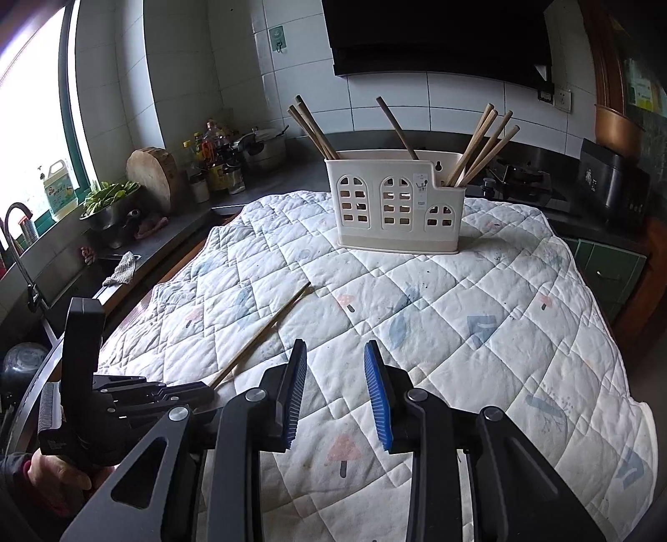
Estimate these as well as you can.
### Could you check if the spot at pixel 391,155 is closer to the camera than 570mm?
Yes.

### Tell me the distance from the camera to the spot at pixel 151,365. (Unit: mm) Reply in plain English.
Its depth is about 259mm.

### What's the distance from my viewpoint to the spot at pixel 430,426? (Unit: mm) Reply in plain English.
Approximately 63mm.

### The spot at pixel 322,198 from the spot at pixel 162,155, distance? (Unit: mm) Reply in plain English.
Roughly 592mm.

### Compute the depth of the spot at pixel 322,198 in camera coordinates. (Unit: mm) Reply in plain English.
It's 588mm away.

